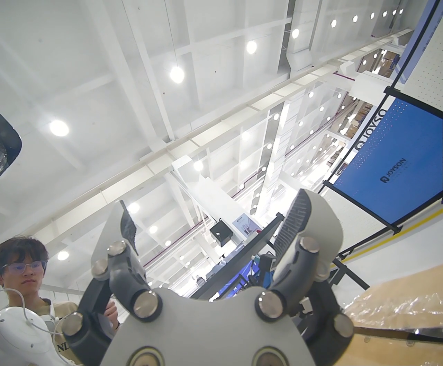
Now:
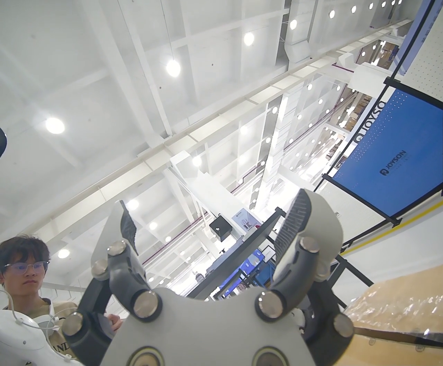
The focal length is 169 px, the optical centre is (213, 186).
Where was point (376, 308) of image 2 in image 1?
[372, 308]
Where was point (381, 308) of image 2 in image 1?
[376, 308]
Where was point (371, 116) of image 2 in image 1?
[372, 124]
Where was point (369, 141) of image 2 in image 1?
[369, 149]
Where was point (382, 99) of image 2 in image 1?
[382, 108]
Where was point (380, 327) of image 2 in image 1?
[375, 325]
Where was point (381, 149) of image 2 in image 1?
[381, 156]
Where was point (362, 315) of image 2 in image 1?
[358, 315]
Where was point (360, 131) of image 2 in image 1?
[361, 139]
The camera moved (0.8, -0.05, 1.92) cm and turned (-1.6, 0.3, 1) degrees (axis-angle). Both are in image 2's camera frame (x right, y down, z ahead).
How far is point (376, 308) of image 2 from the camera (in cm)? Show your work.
Same point in image 1: (372, 308)
Lens distortion: too large to triangulate
Depth ≈ 23.6 cm
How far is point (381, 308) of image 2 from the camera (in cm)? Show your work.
Same point in image 1: (376, 308)
Lens distortion: too large to triangulate
Depth ≈ 22.6 cm
